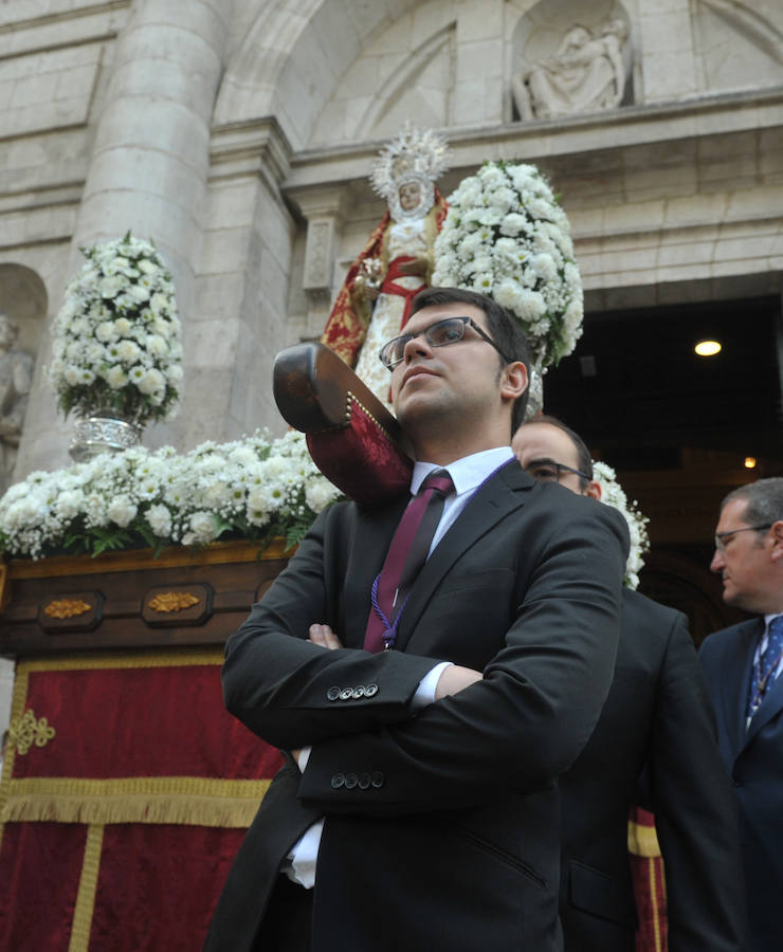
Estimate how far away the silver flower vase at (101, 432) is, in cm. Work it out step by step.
Edges: (68, 448), (142, 427)
Actual span ≈ 37.9 cm
Span in the image = √((142 − 68)² + (448 − 427)²) = 77 px
Focal length ≈ 940 px
Depth = focal length × actual span ÷ span in the image = 940 × 37.9 ÷ 77 = 462.7 cm
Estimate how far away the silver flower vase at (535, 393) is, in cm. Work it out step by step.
Edges: (537, 366), (530, 419)
Actual span ≈ 20.9 cm
Span in the image = √((537 − 530)² + (419 − 366)²) = 53 px
Depth = focal length × actual span ÷ span in the image = 940 × 20.9 ÷ 53 = 370.7 cm
